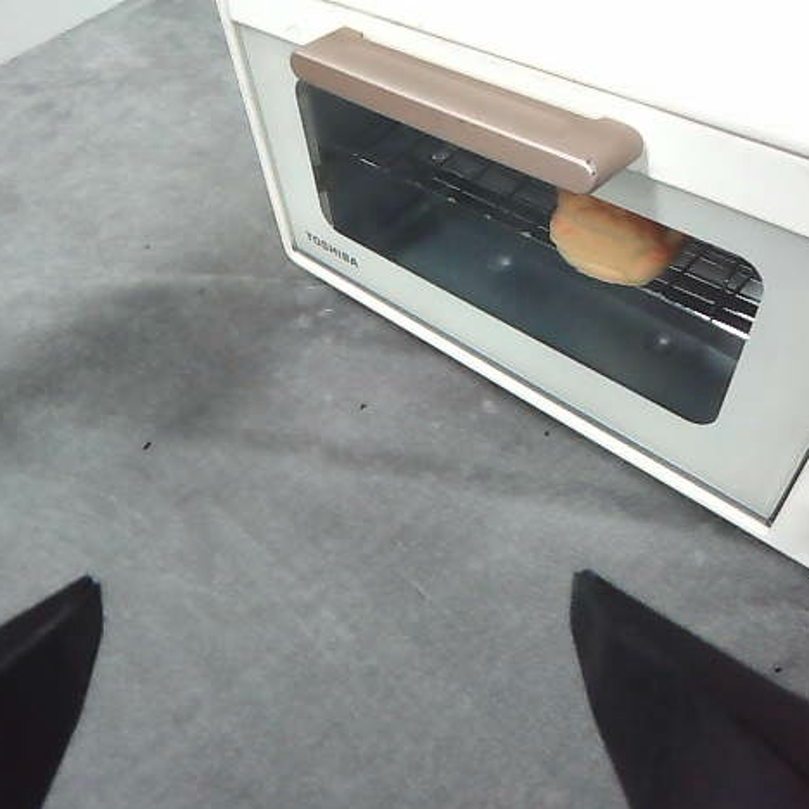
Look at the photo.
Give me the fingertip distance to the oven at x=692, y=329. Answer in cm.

33.6 centimetres

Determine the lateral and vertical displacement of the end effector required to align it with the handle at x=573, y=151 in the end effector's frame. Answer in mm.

70 millimetres to the right, then 60 millimetres up

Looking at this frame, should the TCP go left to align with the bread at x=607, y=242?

no

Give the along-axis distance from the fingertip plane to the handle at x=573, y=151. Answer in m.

0.139 metres

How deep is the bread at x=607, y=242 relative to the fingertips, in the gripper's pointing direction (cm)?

20.6 centimetres

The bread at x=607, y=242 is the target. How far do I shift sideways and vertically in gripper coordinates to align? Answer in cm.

10.6 centimetres to the right, then 2.3 centimetres up

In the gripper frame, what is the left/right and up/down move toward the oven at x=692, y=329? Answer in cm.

18.1 centimetres to the right, then 3.2 centimetres down

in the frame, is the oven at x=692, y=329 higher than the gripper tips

yes

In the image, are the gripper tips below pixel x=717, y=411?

yes

